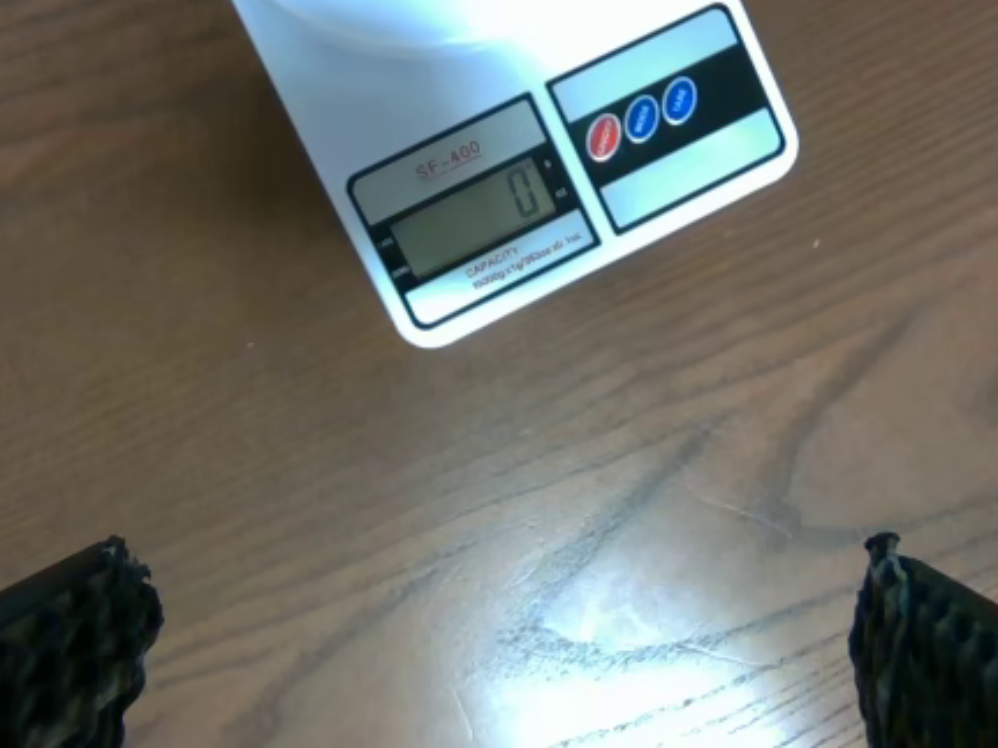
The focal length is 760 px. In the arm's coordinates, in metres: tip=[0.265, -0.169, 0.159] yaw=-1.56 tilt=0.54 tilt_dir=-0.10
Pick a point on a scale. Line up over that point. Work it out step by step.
Scale: pixel (512, 54)
Going straight down, the gripper lands at: (476, 467)
Error right in the image ~ 0.009 m
Error up in the image ~ 0.136 m
Image right, in the arm's axes = (cos(yaw), sin(yaw)) = (cos(-1.56), sin(-1.56)) = (0.011, -1.000)
Image up, in the arm's axes = (-sin(yaw), cos(yaw)) = (1.000, 0.011)
Move = error right * image right + error up * image up = 0.009 * (0.011, -1.000) + 0.136 * (1.000, 0.011) = (0.136, -0.008) m
New position = tip + move = (0.265, -0.169) + (0.136, -0.008) = (0.401, -0.177) m
Distance to move = sqrt(0.136**2 + (-0.008)**2) = 0.136 m
Lined up before the move (within 0.02 m)? 0.136 >= 0.02, so no
